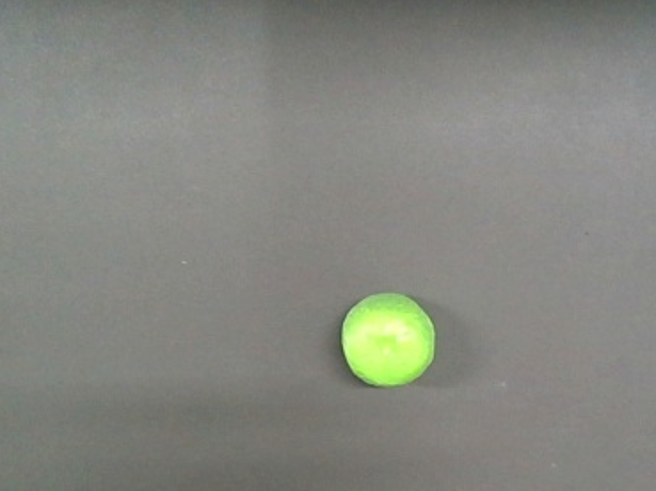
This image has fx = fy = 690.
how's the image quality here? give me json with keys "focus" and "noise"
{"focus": "a bit soft", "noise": "grainy"}

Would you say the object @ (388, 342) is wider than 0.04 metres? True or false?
True

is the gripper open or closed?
can't tell, since no gripper is visible in the photo.

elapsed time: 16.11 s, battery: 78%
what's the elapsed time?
16.11 s

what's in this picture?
a bright green, roundish object sits on a plain grey surface.

